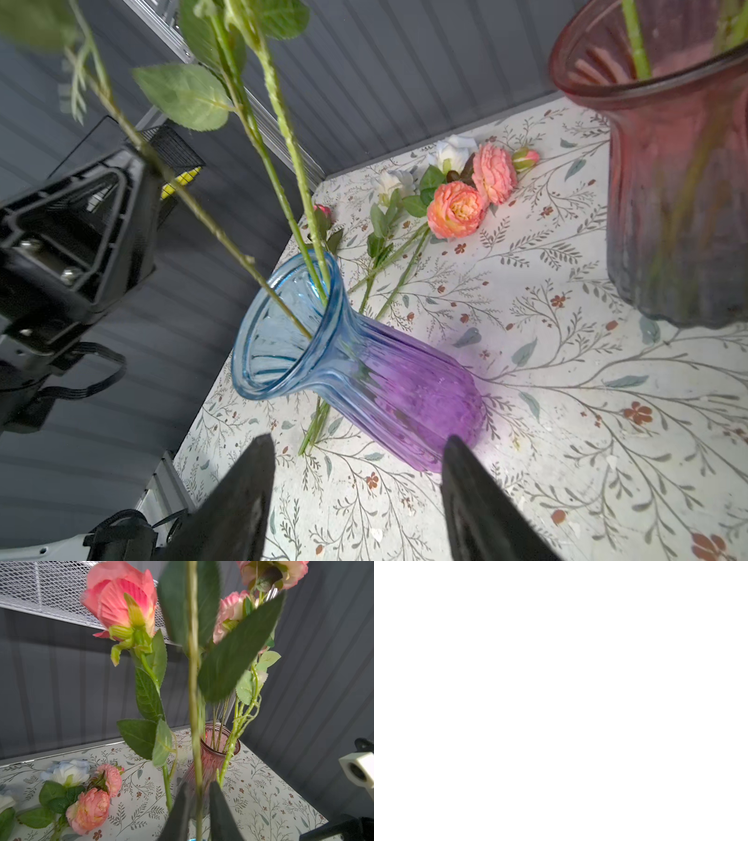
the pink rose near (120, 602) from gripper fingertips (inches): 6.1
